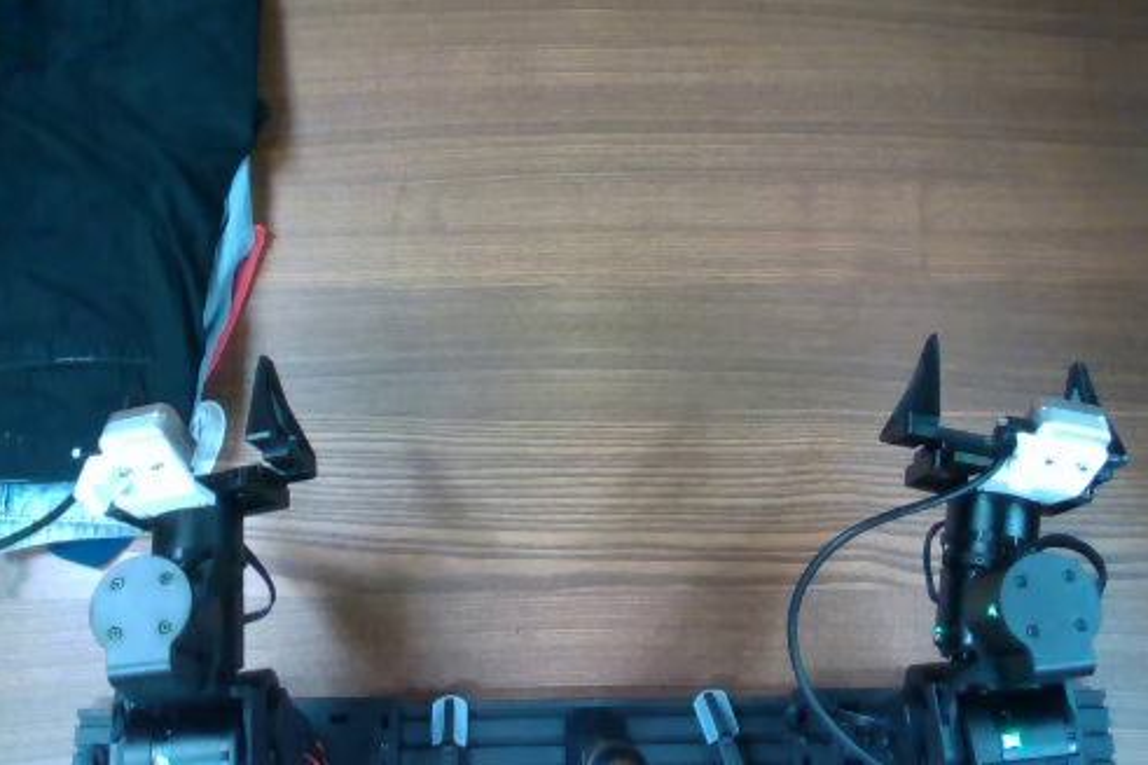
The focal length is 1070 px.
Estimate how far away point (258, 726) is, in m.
0.647
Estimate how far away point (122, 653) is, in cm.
57.7
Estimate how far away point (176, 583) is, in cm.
59.3
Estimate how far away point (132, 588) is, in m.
0.592
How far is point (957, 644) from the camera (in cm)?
66.2
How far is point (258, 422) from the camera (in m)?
0.694
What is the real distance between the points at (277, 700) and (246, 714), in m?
0.064
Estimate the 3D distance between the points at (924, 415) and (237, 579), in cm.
45.4
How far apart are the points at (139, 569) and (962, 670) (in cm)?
52.3
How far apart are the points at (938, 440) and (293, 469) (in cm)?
42.6
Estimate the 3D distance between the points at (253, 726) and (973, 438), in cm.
48.0
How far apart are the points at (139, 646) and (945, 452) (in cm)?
49.4
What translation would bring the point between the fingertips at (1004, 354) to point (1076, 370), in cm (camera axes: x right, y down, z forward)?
4.6, 1.1, -0.8
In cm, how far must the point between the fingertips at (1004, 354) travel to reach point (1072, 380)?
4.9
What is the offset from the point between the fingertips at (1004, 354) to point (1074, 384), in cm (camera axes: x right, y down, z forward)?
4.4, 2.1, -0.9
